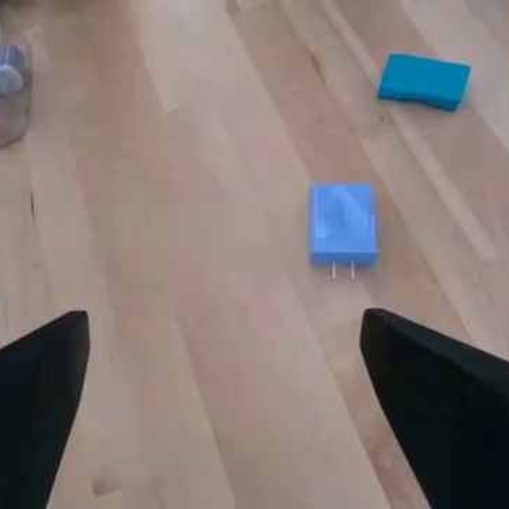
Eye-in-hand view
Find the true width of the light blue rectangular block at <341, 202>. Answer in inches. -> Measured across, the light blue rectangular block at <341, 202> comes to 1.8 in.
